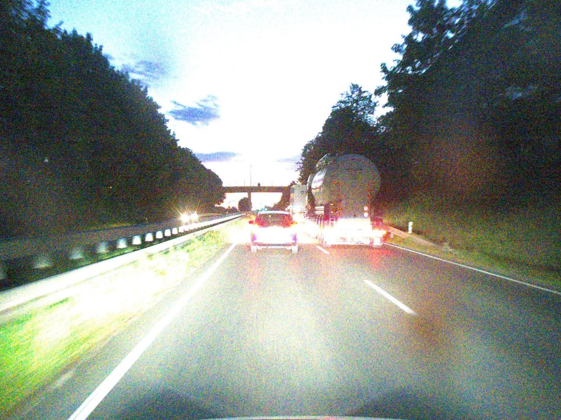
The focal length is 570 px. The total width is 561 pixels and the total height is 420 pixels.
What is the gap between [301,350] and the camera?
243 inches

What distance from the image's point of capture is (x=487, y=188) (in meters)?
26.9

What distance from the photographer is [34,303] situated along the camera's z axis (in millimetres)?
5668

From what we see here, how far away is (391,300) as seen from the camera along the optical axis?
9712 mm

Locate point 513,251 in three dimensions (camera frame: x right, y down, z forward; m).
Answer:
(8.18, 1.38, 19.85)

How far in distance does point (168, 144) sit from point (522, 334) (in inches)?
2590

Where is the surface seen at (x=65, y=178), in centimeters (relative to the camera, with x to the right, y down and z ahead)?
(-1689, -239, 4444)

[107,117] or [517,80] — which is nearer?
[517,80]

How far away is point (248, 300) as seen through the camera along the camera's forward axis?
9545 millimetres

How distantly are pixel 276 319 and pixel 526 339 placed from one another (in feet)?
10.6

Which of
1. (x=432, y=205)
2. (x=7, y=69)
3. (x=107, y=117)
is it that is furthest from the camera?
(x=107, y=117)

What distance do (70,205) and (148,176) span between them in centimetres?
2102

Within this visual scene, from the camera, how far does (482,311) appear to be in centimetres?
876

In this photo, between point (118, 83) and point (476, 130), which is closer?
point (476, 130)

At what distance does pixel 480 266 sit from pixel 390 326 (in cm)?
945

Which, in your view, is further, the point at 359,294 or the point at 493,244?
the point at 493,244

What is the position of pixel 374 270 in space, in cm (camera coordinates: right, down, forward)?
(243, 149, 1466)

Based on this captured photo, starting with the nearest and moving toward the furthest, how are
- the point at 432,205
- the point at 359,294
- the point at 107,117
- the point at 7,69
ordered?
the point at 359,294 < the point at 7,69 < the point at 432,205 < the point at 107,117

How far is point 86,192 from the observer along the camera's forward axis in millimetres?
53478

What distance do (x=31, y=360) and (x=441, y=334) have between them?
478 centimetres

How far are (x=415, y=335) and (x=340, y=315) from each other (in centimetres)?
161

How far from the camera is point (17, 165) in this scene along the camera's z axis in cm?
3877

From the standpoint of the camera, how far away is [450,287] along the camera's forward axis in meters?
11.4
